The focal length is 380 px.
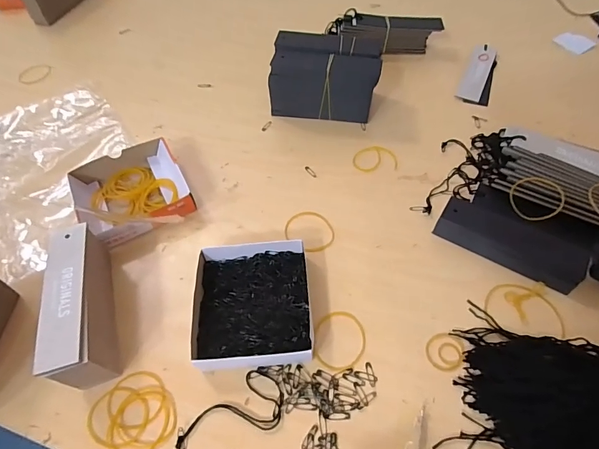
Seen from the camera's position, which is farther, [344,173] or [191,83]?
[191,83]

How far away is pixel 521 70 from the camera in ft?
1.709

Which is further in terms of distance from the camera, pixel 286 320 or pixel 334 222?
pixel 334 222

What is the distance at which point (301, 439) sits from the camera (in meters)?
0.285

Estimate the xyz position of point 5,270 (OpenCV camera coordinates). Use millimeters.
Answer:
(-285, 45, 373)

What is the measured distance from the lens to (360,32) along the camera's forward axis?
52.8cm

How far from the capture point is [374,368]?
0.311 metres

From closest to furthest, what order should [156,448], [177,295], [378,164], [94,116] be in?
[156,448], [177,295], [378,164], [94,116]

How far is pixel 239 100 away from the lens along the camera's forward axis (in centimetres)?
51.8

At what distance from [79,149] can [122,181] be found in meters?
0.087

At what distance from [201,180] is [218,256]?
4.54 inches

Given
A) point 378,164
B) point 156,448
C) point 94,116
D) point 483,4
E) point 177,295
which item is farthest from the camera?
point 483,4

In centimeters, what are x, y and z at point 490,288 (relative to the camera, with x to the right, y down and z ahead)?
(17.3, 5.8, 34.3)

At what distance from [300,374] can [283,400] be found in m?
0.023

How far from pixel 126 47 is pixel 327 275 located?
1.641ft

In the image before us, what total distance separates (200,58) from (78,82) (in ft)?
0.571

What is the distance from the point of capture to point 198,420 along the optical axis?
29.7 centimetres

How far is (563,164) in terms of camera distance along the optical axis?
1.283 ft

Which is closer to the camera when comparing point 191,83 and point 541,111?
point 541,111

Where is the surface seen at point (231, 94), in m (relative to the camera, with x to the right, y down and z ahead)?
(-0.094, -0.181, 0.526)

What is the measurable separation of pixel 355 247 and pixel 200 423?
202 millimetres

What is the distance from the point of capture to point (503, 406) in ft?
0.926

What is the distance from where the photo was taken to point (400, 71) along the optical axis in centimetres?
54.0
